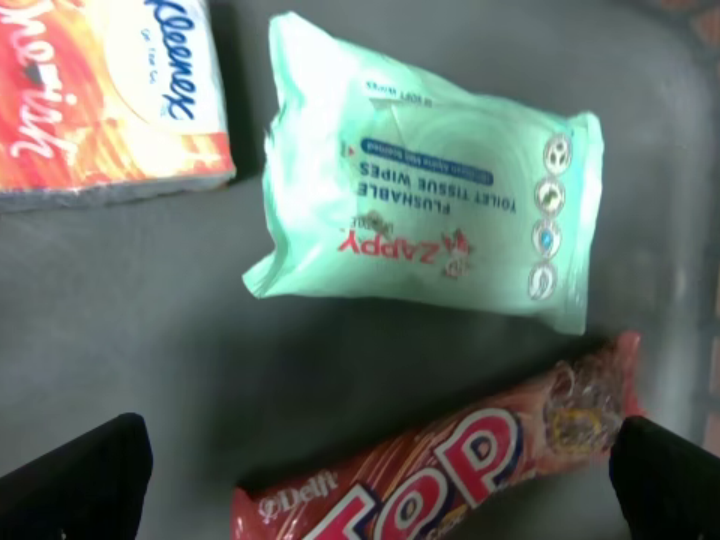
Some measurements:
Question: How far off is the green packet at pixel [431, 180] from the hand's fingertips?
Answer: about 0.087 m

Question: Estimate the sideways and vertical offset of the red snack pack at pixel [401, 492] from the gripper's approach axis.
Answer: right 0.009 m, down 0.064 m

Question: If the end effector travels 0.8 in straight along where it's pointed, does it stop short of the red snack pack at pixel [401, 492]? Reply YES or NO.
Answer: YES

